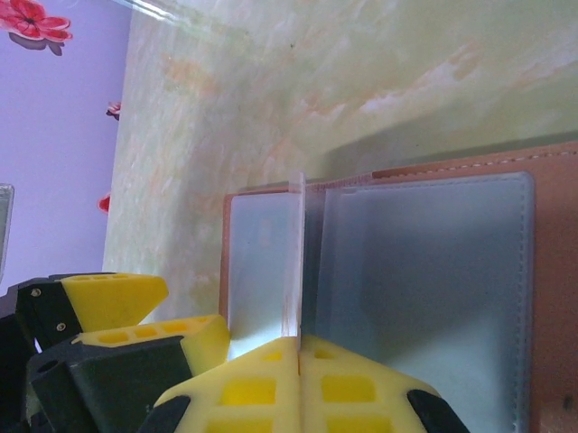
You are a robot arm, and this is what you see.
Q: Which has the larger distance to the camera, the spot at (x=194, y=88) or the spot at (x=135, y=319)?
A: the spot at (x=194, y=88)
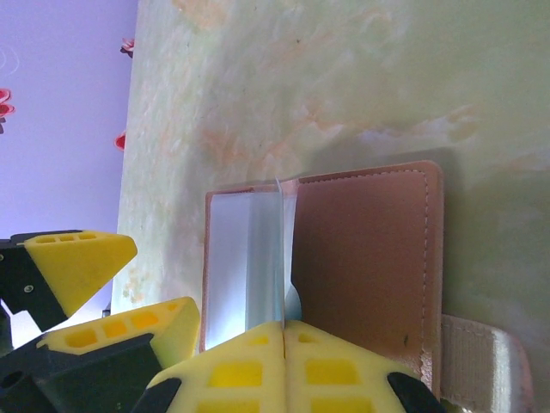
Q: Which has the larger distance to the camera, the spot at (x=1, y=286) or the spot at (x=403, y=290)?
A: the spot at (x=1, y=286)
